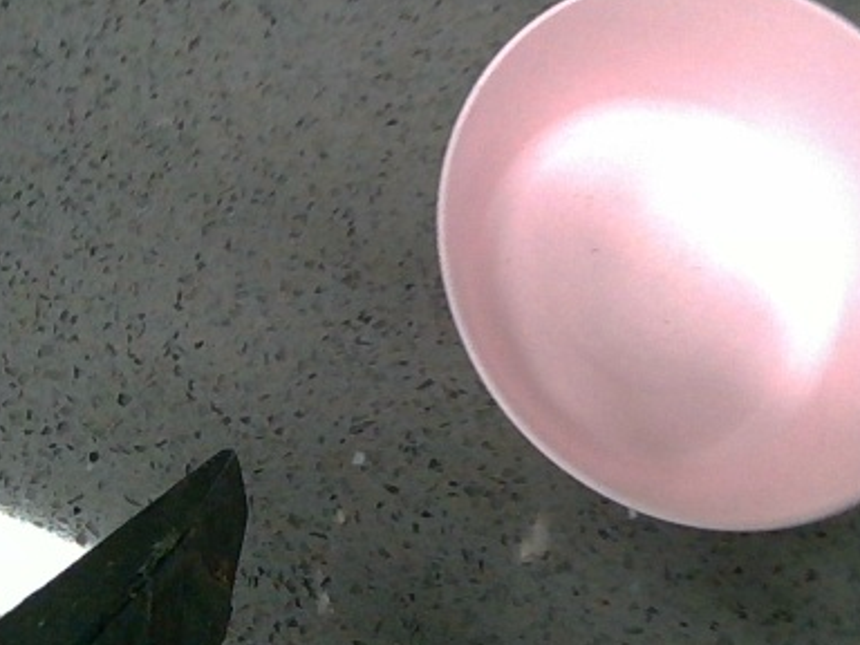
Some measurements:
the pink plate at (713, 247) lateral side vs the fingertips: right
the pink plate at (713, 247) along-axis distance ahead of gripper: 0.123 m
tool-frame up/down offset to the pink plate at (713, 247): down: 0.037 m
